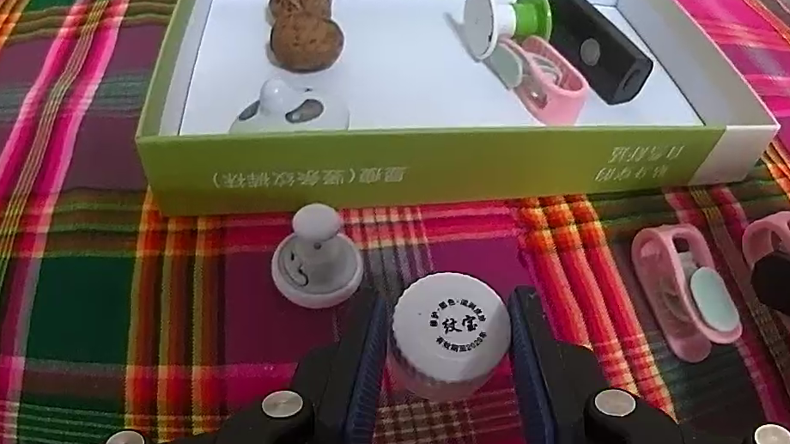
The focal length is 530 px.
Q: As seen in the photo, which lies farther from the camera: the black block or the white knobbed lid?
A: The black block
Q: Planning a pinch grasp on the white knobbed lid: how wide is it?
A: 25 millimeters
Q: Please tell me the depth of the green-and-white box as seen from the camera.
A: 166 millimeters
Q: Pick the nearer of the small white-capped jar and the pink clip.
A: The small white-capped jar
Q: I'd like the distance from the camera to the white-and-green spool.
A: 224 millimeters
